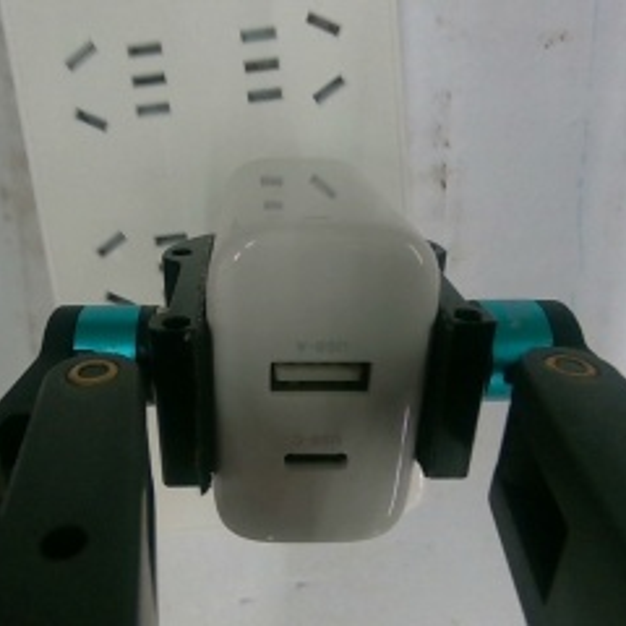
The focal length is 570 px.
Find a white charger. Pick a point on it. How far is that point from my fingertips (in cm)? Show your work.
Where the fingertips would meet: at (297, 345), depth ≈ 11.2 cm
White charger: at (316, 353), depth ≈ 8.7 cm
Forward = object depth − fingertip depth = 8.7 − 11.2 = -2.5 cm
Right of the fingertips ≈ 0.1 cm
Down from the fingertips ≈ 0.0 cm
Straight-line distance = √(forward² + right² + down²) = √((-2.5)² + 0.1² + 0.0²) = 2.5 cm
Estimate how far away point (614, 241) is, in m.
0.157
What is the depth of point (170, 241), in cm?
13.2
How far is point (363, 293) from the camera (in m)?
0.083
